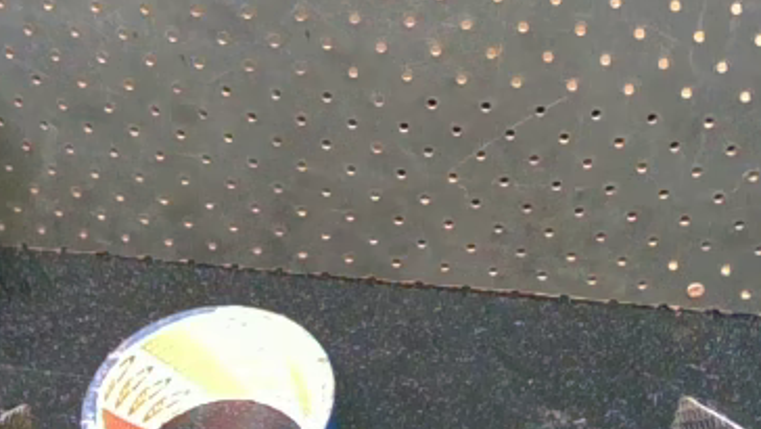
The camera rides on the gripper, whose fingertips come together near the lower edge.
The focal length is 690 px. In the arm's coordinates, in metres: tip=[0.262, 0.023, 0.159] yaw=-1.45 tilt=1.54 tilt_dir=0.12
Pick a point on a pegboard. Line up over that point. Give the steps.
Pegboard: pixel (578, 59)
Going straight down, the gripper lands: below the image
Gap right in the image ≈ 0.098 m
Gap up in the image ≈ 0.235 m
Image right, in the arm's axes = (cos(yaw), sin(yaw)) = (cos(-1.45), sin(-1.45)) = (0.121, -0.993)
Image up, in the arm's axes = (-sin(yaw), cos(yaw)) = (0.993, 0.121)
Move = gap right × image right + gap up × image up = 0.098 × (0.121, -0.993) + 0.235 × (0.993, 0.121) = (0.245, -0.069) m
New position = tip + move = (0.262, 0.023) + (0.245, -0.069) = (0.507, -0.046) m
Length of the move = √(0.245² + (-0.069)²) = 0.255 m
Lined up to begin with (within 0.02 m)? 0.255 ≥ 0.02, so no
